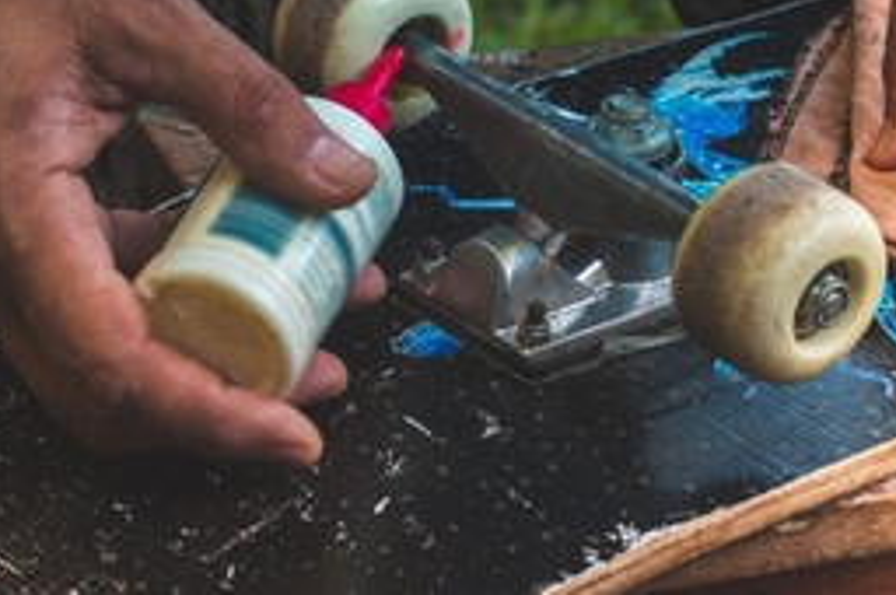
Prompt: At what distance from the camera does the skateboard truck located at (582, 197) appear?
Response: Around 96.8 centimeters.

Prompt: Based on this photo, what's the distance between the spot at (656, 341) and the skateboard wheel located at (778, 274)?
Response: Around 12.2 centimeters, point to point.

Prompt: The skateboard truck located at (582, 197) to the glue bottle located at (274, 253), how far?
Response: About 10.4 centimeters.

